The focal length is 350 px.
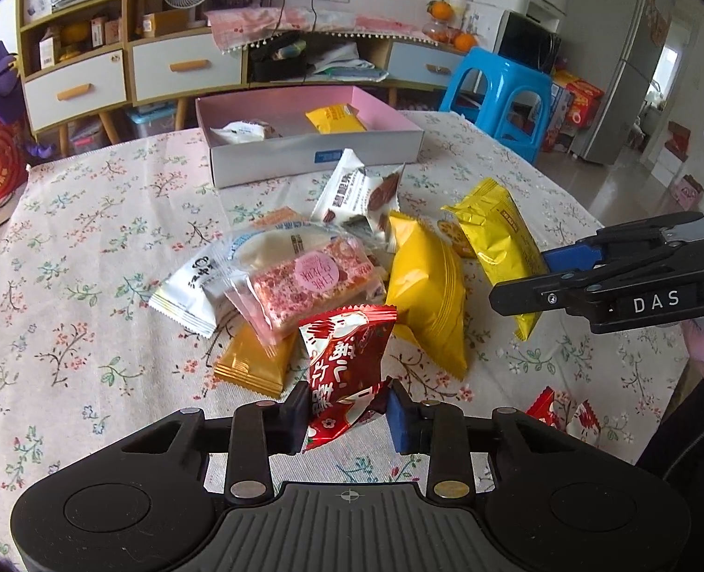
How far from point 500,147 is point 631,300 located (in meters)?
0.53

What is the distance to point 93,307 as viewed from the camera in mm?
211

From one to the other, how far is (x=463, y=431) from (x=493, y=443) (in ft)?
0.04

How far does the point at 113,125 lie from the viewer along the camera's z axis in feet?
2.95

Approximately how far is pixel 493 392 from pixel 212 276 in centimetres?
20.7

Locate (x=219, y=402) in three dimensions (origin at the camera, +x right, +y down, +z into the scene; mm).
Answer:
(-77, 67, 183)

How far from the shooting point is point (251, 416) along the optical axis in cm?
9.1

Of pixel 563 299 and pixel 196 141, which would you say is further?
pixel 196 141

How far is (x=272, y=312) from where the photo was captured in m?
0.20

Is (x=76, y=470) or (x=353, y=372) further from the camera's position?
(x=353, y=372)

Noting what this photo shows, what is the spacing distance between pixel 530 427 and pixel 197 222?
30.2cm

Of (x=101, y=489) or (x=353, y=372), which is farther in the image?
(x=353, y=372)

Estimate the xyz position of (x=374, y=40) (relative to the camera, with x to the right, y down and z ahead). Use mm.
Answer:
(89, -968, 1115)

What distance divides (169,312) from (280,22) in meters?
1.12

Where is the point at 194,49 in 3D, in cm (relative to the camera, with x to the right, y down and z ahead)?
(-49.3, -75.4, 82.5)

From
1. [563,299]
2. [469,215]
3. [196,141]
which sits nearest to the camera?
[563,299]

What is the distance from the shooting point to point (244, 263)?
0.685 feet

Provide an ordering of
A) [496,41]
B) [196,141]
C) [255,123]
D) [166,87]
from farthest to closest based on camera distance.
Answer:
[496,41] > [166,87] > [196,141] > [255,123]

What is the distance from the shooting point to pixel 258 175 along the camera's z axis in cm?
33.9

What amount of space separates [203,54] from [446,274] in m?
1.11

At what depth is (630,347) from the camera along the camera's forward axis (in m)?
0.25

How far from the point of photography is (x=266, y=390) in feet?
0.63

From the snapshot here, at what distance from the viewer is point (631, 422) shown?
7.75 inches
